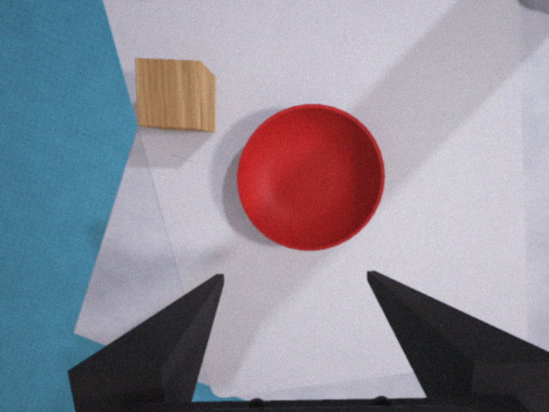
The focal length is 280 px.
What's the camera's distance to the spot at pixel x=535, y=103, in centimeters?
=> 24.5 centimeters
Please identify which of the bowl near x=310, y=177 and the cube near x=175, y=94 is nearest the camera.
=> the cube
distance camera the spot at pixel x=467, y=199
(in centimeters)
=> 26.3 centimeters
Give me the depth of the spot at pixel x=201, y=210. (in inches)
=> 10.8 inches
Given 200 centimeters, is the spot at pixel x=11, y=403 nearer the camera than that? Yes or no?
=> yes
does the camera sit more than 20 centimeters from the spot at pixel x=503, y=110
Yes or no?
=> yes
